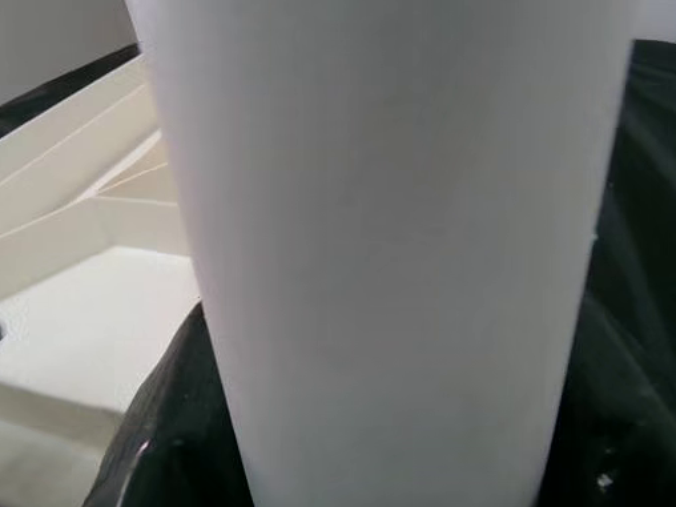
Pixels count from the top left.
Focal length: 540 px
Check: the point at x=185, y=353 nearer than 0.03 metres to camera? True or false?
false
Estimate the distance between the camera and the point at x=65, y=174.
0.393 metres
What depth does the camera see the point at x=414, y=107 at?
0.044 metres
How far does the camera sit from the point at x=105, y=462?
0.062 metres
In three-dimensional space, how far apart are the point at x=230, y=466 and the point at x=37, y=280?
0.304 metres
